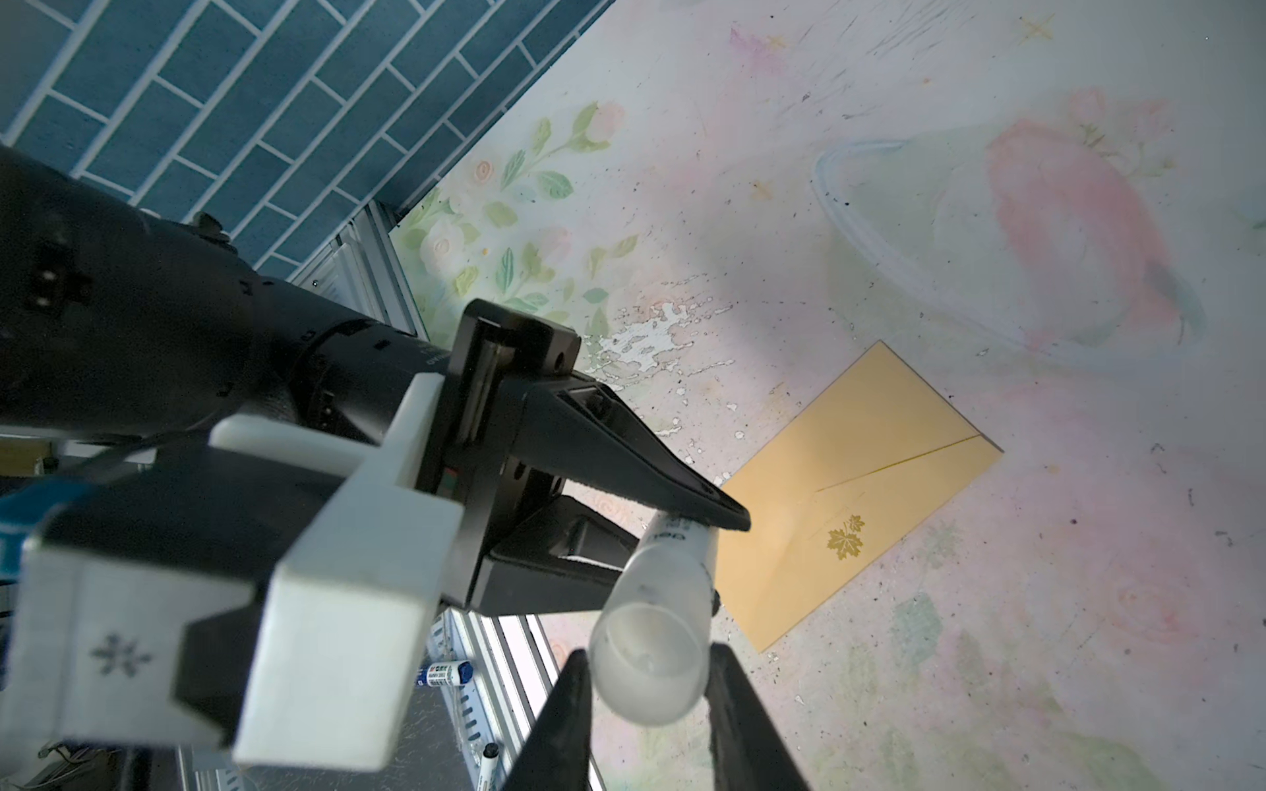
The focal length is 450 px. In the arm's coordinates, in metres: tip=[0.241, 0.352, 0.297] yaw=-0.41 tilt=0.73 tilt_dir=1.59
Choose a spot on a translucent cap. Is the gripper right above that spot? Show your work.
Translucent cap: at (647, 658)
Where the gripper would land: (638, 669)
Gap right in the picture ≈ 0.005 m
Gap up in the picture ≈ 0.004 m
Picture right, in the arm's axes = (cos(yaw), sin(yaw)) = (cos(-0.41), sin(-0.41)) = (0.917, -0.399)
Picture up, in the arm's axes = (-sin(yaw), cos(yaw)) = (0.399, 0.917)
Move = gap right × picture right + gap up × picture up = 0.005 × (0.917, -0.399) + 0.004 × (0.399, 0.917) = (0.006, 0.002) m
Target = tip + move = (0.241, 0.352) + (0.006, 0.002) = (0.247, 0.354) m
Distance to move = √(0.006² + 0.002²) = 0.006 m
Lined up (within 0.02 m)? 0.006 < 0.02, so yes
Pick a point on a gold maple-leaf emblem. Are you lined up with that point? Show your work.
Gold maple-leaf emblem: at (844, 544)
Where the gripper would land: (638, 669)
Gap right in the picture ≈ 0.059 m
Gap up in the picture ≈ 0.003 m
Picture right, in the arm's axes = (cos(yaw), sin(yaw)) = (cos(-0.41), sin(-0.41)) = (0.917, -0.399)
Picture up, in the arm's axes = (-sin(yaw), cos(yaw)) = (0.399, 0.917)
Move = gap right × picture right + gap up × picture up = 0.059 × (0.917, -0.399) + 0.003 × (0.399, 0.917) = (0.055, -0.021) m
Target = tip + move = (0.241, 0.352) + (0.055, -0.021) = (0.296, 0.331) m
Distance to move = √(0.055² + (-0.021)²) = 0.059 m
Lined up (within 0.02 m)? 0.059 ≥ 0.02, so no
